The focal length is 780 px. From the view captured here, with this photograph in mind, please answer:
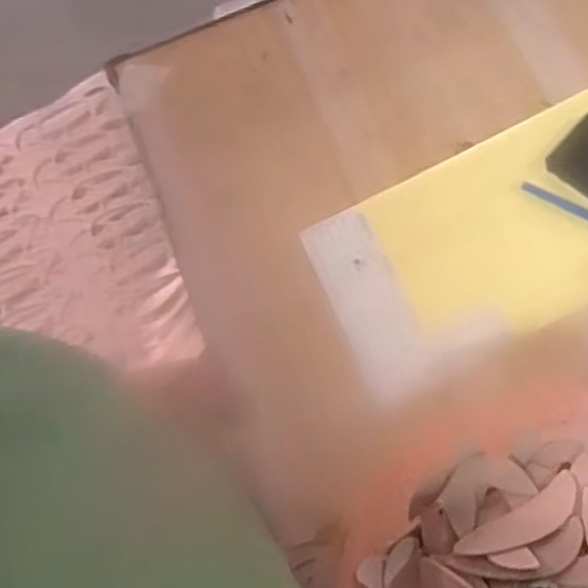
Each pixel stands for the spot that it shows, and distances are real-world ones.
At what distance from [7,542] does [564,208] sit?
614mm

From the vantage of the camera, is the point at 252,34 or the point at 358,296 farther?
the point at 252,34

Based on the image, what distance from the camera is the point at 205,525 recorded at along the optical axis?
0.33 metres

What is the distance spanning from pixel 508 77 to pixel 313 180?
0.24m

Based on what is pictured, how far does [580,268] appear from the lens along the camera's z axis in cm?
71.7

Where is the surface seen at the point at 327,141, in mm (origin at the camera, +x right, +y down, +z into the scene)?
(38, -166, 837)

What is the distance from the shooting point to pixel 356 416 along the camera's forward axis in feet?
2.31

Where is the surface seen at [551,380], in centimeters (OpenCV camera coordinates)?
(22.4, 7.5, 65.3)

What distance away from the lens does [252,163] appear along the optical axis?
84.0cm

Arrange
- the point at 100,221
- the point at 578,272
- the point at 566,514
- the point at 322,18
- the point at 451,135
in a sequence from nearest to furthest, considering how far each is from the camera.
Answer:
1. the point at 566,514
2. the point at 578,272
3. the point at 451,135
4. the point at 322,18
5. the point at 100,221

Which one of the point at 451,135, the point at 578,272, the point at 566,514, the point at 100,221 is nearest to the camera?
the point at 566,514

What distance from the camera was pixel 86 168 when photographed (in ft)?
5.23

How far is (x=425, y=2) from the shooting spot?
87.1 cm

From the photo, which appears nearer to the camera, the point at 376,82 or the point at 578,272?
the point at 578,272

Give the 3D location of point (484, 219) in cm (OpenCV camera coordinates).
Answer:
(19.2, -7.6, 76.1)

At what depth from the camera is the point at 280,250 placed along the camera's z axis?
31.18 inches

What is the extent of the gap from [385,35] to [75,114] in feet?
3.10

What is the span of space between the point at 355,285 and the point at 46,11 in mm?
1722

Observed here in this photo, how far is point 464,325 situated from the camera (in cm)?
73.5

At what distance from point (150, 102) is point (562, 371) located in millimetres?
539

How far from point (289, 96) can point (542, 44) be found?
287 mm

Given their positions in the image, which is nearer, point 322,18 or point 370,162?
point 370,162

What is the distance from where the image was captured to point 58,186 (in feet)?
5.27
